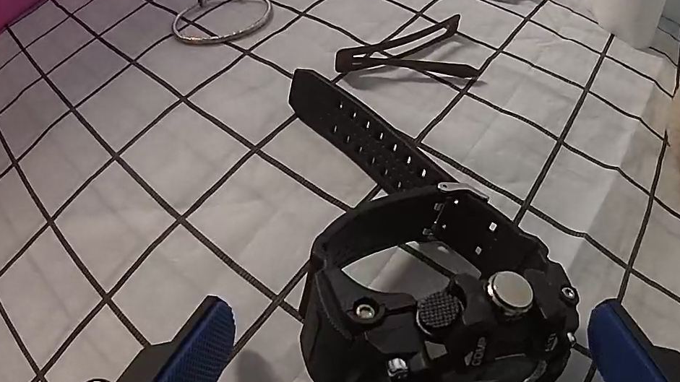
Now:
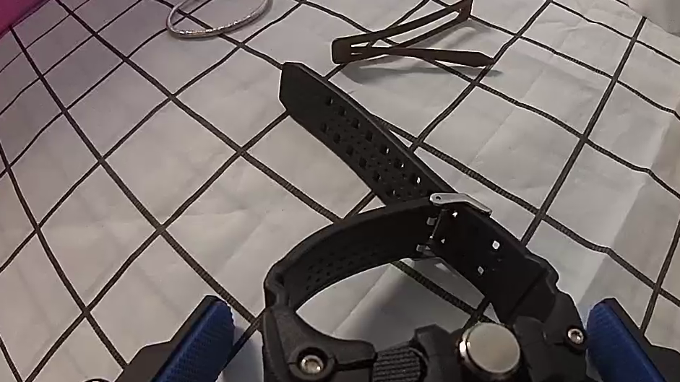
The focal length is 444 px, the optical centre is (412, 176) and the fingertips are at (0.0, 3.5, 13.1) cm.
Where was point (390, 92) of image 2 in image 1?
[388, 99]
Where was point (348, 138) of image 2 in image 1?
[357, 137]
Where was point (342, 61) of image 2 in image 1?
[343, 70]
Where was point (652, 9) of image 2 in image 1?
[620, 27]
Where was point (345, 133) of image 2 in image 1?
[353, 133]
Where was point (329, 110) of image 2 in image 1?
[338, 113]
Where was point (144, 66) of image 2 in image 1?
[152, 69]
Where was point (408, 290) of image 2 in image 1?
[414, 269]
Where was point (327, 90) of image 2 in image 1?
[337, 94]
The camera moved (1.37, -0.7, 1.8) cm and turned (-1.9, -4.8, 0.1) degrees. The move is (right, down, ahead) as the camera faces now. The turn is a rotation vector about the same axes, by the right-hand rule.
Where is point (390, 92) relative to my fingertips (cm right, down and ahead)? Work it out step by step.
In image 1: (388, 99)
Lens distortion: small
Without the rotation = (388, 99) rotated by (1.9, 4.8, -0.1) degrees = (425, 84)
Parallax in x = 425 - 390 = 35 px
Pixels from centre = 425 - 412 = 13 px
Depth = (focal length * move right - pixels from centre * move ahead) / parallax = (444 * 1.37 - 13 * 1.8) / 35 = (608.28 - 23.4) / 35 = 584.88 / 35 = 16.7 cm
Right of the camera = (x - centre x) * depth / focal length = (390 - 412) * 16.7 / 444 = -0.8 cm
Down from the camera = (y - centre y) * depth / focal length = (92 - 176) * 16.7 / 444 = -3.2 cm
From the fingertips = (right, down, depth) - fingertips = (-0.8, -3.2, 16.7) - (0.0, 3.5, 13.1) = (-0.8, -6.7, 3.6) cm
Between the fingers? no
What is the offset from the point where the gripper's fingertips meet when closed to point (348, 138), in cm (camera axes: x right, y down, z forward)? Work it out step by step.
In image 1: (357, 137)
Lens distortion: small
Without the rotation = (357, 137) rotated by (1.9, 4.8, -0.1) degrees = (394, 122)
Parallax in x = 394 - 348 = 46 px
Pixels from centre = 394 - 412 = -18 px
Depth = (focal length * move right - pixels from centre * move ahead) / parallax = (444 * 1.37 - (-18) * 1.8) / 46 = (608.28 - (-32.4)) / 46 = 640.68 / 46 = 13.9 cm
Right of the camera = (x - centre x) * depth / focal length = (348 - 412) * 13.9 / 444 = -2.0 cm
Down from the camera = (y - centre y) * depth / focal length = (138 - 176) * 13.9 / 444 = -1.2 cm
From the fingertips = (right, down, depth) - fingertips = (-2.0, -1.2, 13.9) - (0.0, 3.5, 13.1) = (-2.0, -4.7, 0.8) cm
Between the fingers? no
